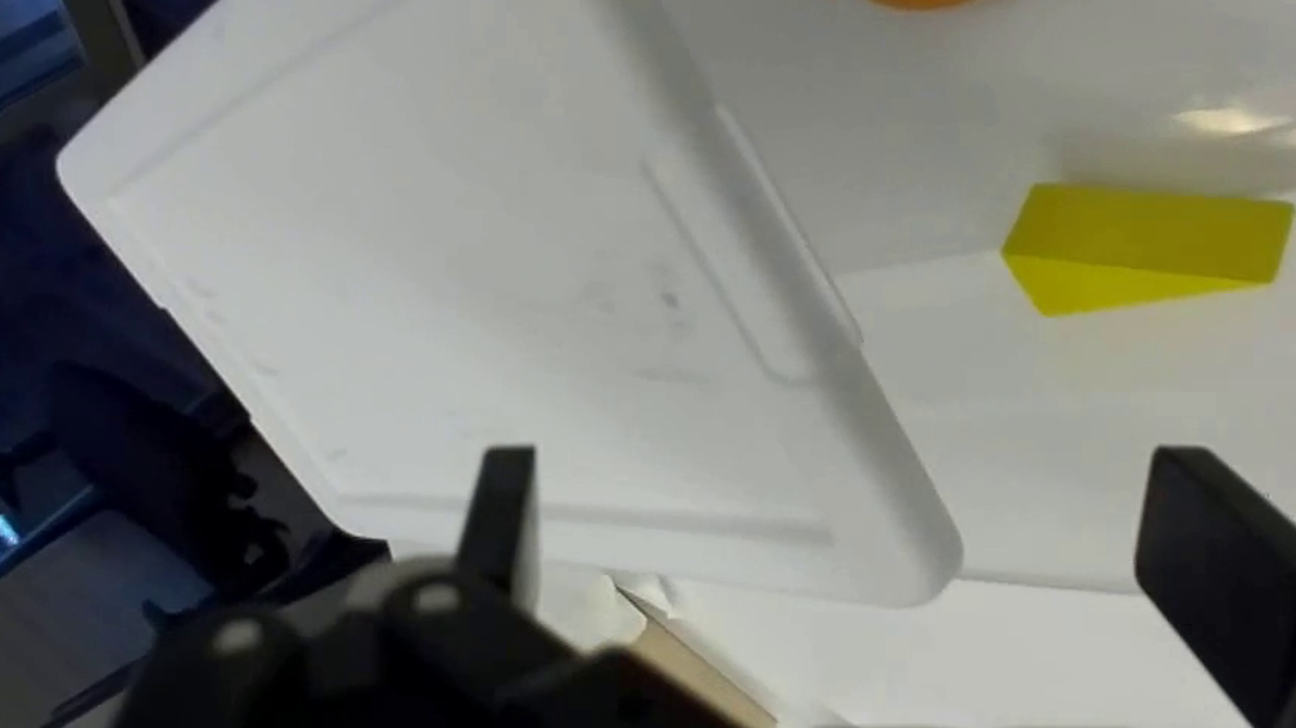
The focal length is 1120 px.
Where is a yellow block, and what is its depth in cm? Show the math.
Location: (1145, 245)
Endpoints: (1145, 305), (1151, 192)
Apparent size = √((1151 - 1145)² + (305 - 192)²) = 113 px
Physical size ≈ 3.2 cm
Distance = focal length · physical size / apparent size = 1120 · 3.2 / 113 = 31.7 cm
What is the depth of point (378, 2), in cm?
25.4
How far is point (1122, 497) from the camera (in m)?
0.38
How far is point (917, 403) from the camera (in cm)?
41.4
